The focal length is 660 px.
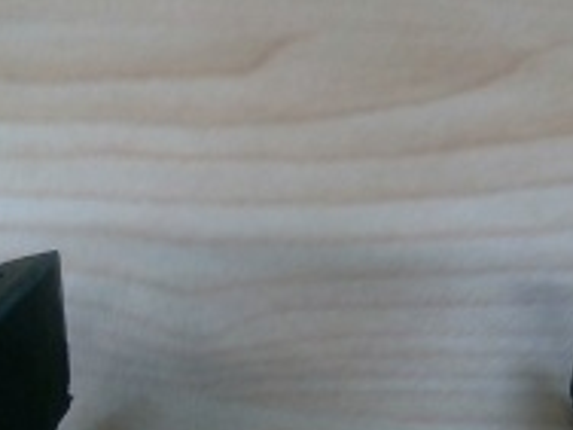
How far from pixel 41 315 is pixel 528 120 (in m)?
0.10

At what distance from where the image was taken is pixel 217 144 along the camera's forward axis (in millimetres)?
134

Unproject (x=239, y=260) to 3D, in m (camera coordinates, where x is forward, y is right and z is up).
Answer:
(0.119, -0.009, -0.008)

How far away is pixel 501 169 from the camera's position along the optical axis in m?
0.13

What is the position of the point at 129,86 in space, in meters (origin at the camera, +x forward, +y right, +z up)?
(0.145, -0.034, 0.028)

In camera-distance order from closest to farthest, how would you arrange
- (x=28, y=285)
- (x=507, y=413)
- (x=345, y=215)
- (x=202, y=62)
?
(x=28, y=285)
(x=507, y=413)
(x=345, y=215)
(x=202, y=62)

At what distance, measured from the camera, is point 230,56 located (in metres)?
0.15

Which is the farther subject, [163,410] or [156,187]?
[156,187]

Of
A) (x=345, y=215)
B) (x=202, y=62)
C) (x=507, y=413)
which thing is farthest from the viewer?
(x=202, y=62)

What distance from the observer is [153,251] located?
121mm

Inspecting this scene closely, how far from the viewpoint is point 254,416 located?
103 mm

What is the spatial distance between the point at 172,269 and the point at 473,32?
0.09 m

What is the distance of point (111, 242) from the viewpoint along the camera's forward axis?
122 mm

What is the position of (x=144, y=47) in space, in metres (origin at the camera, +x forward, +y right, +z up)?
(0.151, -0.032, 0.038)

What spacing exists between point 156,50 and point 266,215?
52 mm

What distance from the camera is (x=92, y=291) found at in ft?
0.38

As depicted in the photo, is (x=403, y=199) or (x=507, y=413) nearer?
(x=507, y=413)

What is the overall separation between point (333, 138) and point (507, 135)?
34mm

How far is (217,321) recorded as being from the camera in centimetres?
11.2

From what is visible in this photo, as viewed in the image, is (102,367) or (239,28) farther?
(239,28)

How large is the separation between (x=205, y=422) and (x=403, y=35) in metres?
0.10

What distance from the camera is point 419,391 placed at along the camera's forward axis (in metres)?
0.10

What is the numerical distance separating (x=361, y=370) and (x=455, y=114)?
2.30 inches
